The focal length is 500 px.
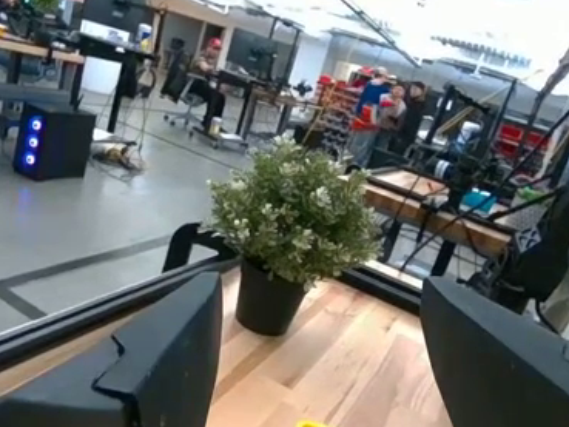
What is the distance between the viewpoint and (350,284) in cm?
79.9

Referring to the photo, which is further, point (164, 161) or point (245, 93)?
point (245, 93)

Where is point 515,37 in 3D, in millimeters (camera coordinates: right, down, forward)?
(2106, -1599, 4523)

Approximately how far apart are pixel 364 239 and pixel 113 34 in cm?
367.7

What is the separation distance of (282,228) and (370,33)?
15.834ft

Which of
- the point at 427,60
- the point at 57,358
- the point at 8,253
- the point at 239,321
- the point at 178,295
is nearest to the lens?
the point at 178,295

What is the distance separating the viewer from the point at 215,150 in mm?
5102

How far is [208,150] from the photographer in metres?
5.103

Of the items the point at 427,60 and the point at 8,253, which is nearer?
the point at 8,253

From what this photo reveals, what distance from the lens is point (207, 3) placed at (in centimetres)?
507.0

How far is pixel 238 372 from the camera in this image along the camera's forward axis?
485 millimetres

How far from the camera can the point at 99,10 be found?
3.574 m

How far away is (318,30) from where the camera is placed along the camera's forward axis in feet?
16.453

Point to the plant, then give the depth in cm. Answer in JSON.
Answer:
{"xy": [293, 227], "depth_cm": 50.0}

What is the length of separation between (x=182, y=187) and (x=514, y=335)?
4.091 meters

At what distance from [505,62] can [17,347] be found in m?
5.028

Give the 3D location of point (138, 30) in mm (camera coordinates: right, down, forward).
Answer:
(-1117, -1401, 3807)

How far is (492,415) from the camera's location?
7.8 centimetres
